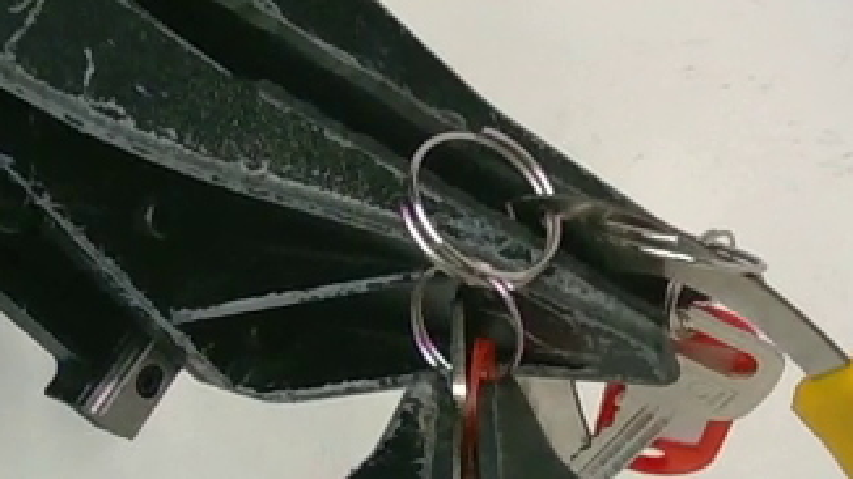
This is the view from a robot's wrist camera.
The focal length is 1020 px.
**Relative to where the hand is now, is the red tag near (689, 454) left or right? Reply in plain English.**
Right, as far as I can tell.

**Tell me the gap between the fingertips and the red-tagged key near (477, 451). Roughly is fine. Reply in plain English.**
Roughly 33 mm.

